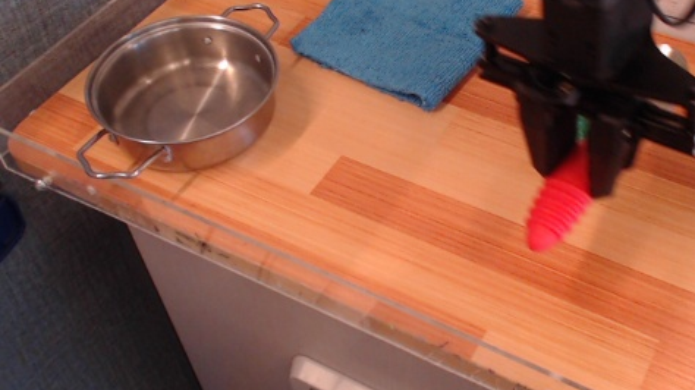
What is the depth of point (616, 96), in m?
0.352
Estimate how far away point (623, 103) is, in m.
0.352
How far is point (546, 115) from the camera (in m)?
0.372
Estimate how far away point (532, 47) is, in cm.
36.1
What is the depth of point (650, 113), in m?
0.353
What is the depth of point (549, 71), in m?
0.370
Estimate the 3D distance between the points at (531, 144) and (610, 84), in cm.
5.8
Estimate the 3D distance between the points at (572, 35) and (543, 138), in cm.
5.9
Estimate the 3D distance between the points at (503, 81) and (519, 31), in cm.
2.7
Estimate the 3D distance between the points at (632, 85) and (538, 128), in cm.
5.3
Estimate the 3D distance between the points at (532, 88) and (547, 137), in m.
0.026
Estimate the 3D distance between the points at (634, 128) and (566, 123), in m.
0.045
